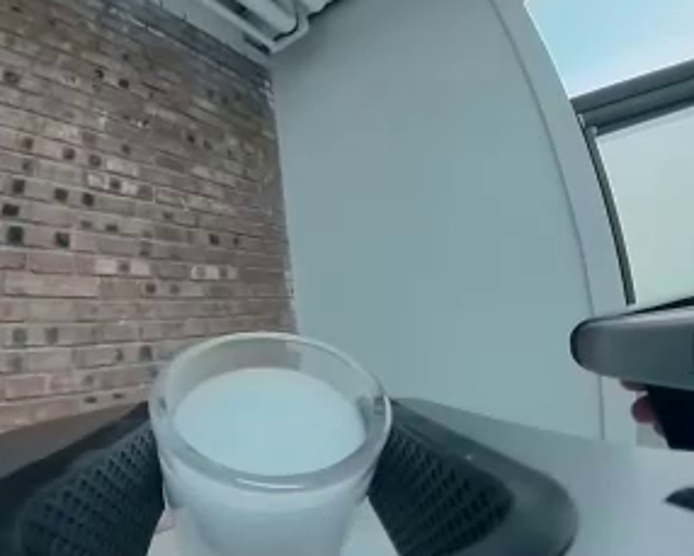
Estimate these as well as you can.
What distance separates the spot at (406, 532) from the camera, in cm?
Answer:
8.0cm
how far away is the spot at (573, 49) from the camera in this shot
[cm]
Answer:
129.2cm
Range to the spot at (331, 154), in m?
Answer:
1.455m
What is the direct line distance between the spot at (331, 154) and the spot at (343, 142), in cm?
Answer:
7.1cm
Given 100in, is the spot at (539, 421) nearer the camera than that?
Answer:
yes
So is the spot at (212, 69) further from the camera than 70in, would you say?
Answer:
no
